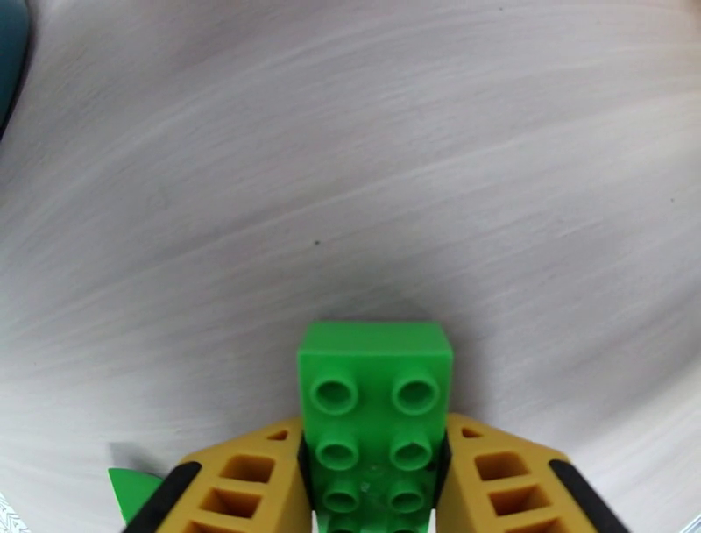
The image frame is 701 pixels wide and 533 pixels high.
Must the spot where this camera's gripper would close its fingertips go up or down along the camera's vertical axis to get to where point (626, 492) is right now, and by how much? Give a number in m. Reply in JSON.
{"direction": "down", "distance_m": 0.055}

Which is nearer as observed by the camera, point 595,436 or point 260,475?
point 260,475

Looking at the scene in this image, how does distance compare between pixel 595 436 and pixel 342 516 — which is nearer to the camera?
pixel 342 516

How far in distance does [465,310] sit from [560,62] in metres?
0.070

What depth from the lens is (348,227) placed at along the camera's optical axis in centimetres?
8.3

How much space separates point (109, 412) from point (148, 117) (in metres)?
0.096

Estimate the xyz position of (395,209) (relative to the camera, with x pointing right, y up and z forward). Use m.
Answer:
(0.008, 0.011, 0.082)

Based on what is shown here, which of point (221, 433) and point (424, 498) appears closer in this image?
point (424, 498)

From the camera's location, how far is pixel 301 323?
3.43 inches

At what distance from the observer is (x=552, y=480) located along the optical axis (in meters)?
0.052

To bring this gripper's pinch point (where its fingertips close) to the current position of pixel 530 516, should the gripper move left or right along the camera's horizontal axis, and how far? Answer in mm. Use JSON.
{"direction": "right", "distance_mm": 26}

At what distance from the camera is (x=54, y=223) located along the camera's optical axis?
84 millimetres

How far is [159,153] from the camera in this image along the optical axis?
8.1 cm

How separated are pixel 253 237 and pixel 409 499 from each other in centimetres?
7.2

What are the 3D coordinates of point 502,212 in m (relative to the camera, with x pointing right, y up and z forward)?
(0.033, 0.011, 0.082)

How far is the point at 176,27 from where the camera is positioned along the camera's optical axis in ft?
0.245

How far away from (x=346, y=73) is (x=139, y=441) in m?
0.129

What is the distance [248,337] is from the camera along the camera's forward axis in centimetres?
8.8

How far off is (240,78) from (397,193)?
1.86 inches

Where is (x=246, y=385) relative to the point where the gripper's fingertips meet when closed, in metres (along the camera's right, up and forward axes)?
(-0.033, 0.015, 0.000)

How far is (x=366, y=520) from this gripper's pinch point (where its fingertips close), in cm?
2.4

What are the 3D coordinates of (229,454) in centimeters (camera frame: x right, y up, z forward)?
(-2.8, -4.1, 6.5)

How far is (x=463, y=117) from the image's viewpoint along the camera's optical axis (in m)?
0.079

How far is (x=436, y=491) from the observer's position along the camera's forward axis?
0.238 feet

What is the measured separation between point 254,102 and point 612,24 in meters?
0.107
